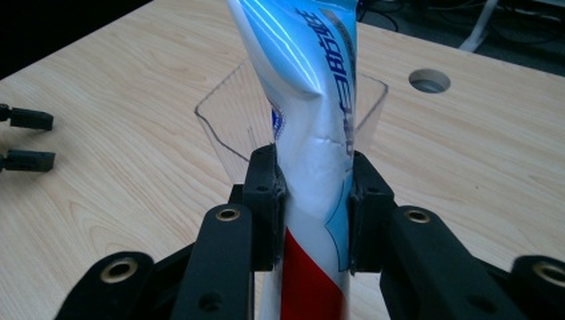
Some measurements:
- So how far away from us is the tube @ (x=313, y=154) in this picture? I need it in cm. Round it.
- ~8 centimetres
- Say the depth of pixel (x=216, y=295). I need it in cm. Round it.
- ~5 centimetres
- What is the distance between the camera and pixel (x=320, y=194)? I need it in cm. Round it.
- ~8 centimetres
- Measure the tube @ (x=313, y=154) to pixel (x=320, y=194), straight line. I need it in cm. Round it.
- ~1 centimetre
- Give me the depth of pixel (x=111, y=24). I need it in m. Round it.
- ~0.54 metres
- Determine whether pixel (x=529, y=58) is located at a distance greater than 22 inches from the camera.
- yes
